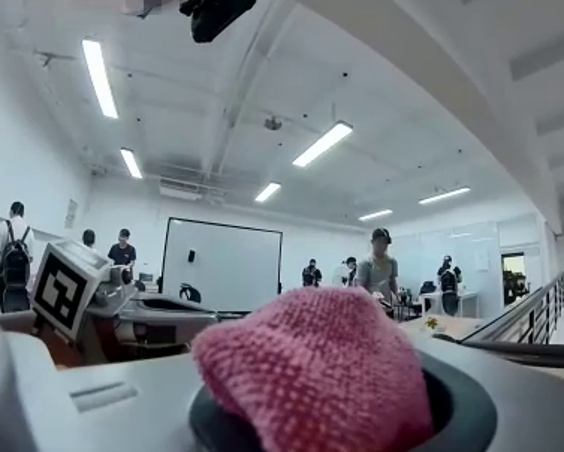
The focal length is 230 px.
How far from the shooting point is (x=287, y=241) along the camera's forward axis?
237.38 inches

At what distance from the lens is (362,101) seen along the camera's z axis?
285.7cm

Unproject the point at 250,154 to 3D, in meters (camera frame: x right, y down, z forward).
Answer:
(-0.703, -1.498, 4.855)

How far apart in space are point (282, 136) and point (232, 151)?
1.257 m

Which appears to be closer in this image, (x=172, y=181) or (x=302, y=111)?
(x=302, y=111)

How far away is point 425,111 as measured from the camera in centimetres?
269.6

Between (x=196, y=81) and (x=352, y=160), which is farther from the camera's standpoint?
(x=352, y=160)

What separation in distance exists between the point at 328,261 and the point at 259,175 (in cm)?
291.9

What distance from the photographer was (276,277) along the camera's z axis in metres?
2.538

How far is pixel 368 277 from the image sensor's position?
2089 millimetres

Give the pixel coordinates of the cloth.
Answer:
(317, 409)

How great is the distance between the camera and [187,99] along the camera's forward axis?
3.127 metres

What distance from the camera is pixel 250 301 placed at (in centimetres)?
238.5

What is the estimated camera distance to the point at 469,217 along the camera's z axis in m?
4.045

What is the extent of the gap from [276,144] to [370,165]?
2085mm

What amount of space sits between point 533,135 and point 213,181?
6656 mm

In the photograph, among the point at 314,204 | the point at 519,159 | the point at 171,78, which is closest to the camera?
the point at 519,159

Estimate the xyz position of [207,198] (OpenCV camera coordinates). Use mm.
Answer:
(-1779, -641, 5508)
